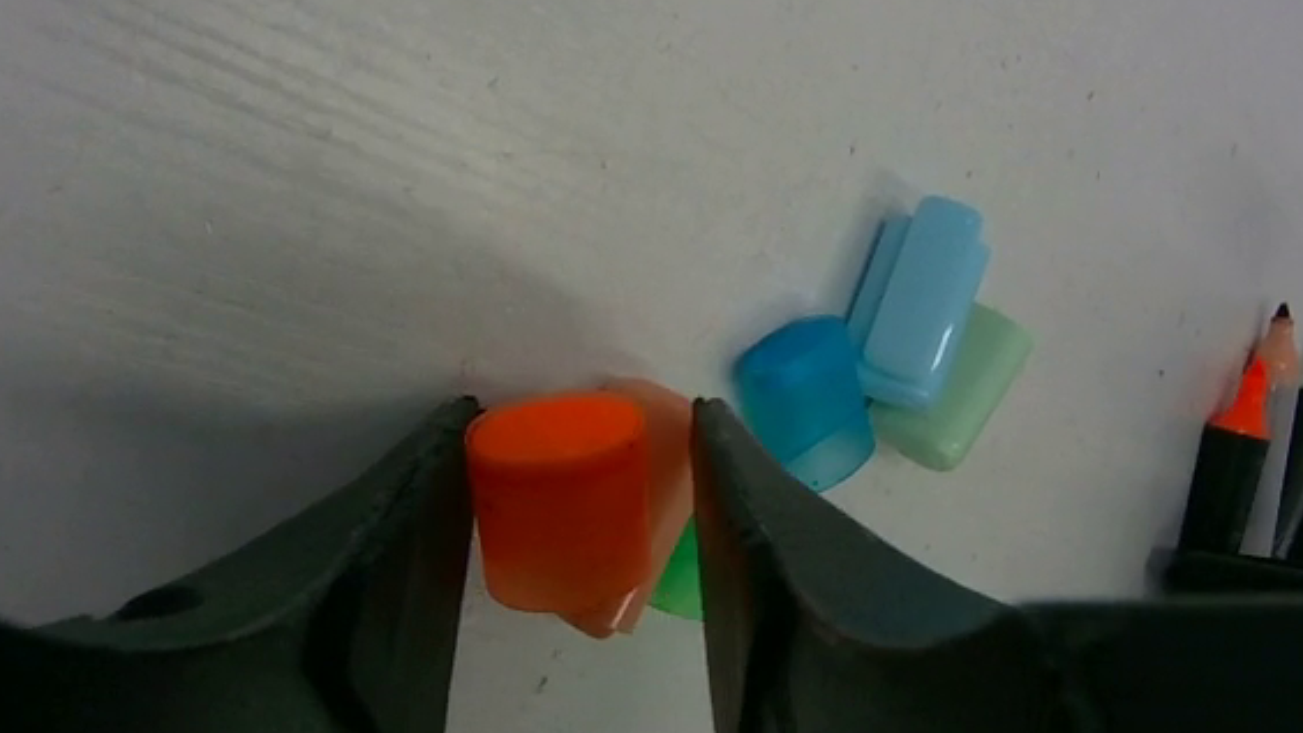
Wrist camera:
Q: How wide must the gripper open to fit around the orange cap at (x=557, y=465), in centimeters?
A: Around 2.5 centimeters, I'd say.
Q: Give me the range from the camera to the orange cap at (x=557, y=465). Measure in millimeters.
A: I'd say 124 millimeters.
